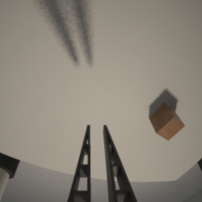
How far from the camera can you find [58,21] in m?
0.147

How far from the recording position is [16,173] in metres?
1.831

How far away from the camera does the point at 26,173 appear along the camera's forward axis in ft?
5.923

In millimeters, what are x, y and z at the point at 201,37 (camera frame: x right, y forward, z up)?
(156, 166, 90)

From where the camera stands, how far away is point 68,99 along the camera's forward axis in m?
0.208

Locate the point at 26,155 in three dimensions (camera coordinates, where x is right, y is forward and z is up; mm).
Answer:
(-167, 285, -130)

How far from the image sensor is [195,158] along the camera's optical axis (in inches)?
13.73

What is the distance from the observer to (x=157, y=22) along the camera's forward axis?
155 millimetres

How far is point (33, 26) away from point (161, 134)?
0.239 metres

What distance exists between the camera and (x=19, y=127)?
236mm

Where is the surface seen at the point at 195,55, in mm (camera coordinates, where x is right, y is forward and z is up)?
(150, 182, 66)

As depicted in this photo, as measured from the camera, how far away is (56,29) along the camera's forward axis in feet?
0.501

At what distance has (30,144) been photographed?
0.862 ft
